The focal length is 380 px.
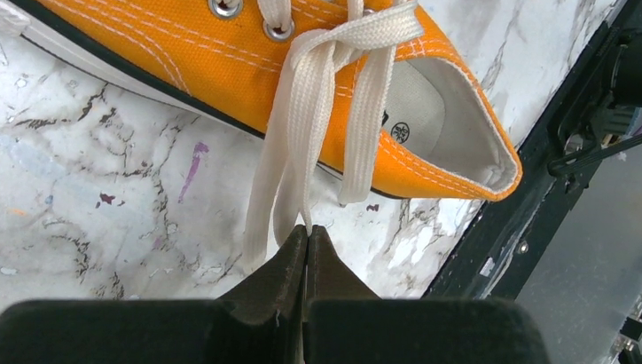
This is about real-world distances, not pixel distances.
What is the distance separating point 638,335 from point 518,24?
0.600 m

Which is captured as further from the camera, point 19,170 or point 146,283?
point 146,283

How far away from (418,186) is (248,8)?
0.094 m

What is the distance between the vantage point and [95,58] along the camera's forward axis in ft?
0.363

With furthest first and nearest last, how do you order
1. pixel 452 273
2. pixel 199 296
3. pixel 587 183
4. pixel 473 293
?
pixel 587 183 > pixel 473 293 > pixel 452 273 > pixel 199 296

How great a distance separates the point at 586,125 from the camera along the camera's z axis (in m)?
0.321

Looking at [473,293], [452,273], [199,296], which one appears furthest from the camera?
[473,293]

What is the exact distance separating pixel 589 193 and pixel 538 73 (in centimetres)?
18.2

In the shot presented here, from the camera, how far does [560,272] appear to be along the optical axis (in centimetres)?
40.4

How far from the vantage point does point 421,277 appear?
10.62 inches

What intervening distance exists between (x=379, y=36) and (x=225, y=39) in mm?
46

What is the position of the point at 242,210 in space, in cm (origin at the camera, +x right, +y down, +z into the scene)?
(-3.6, 1.3, 17.8)

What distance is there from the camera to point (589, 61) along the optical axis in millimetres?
320

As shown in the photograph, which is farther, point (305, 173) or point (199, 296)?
point (199, 296)

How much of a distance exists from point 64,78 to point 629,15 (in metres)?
0.420

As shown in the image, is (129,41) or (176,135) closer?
(129,41)

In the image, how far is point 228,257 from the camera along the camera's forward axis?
18.1 centimetres

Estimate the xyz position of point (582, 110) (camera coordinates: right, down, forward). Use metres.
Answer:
(0.223, -0.061, 0.320)

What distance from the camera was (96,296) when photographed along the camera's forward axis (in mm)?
153

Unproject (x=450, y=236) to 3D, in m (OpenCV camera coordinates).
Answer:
(0.094, 0.040, 0.276)

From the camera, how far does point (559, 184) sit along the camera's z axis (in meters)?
0.342

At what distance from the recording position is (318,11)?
11.1 centimetres
